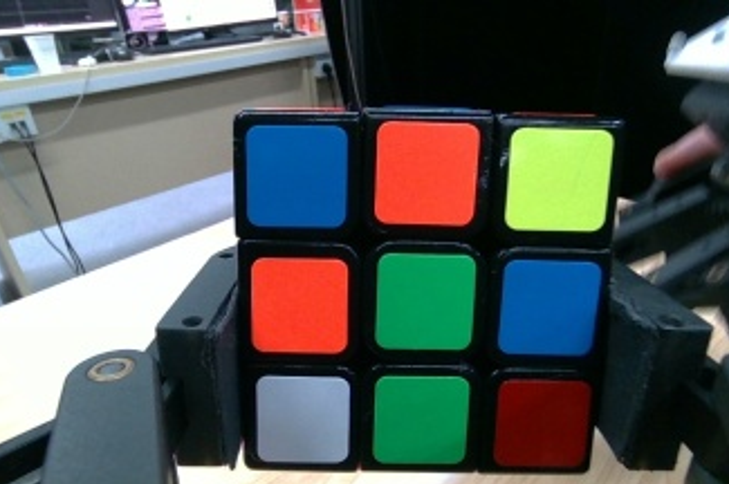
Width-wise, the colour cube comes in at 0.062 m.
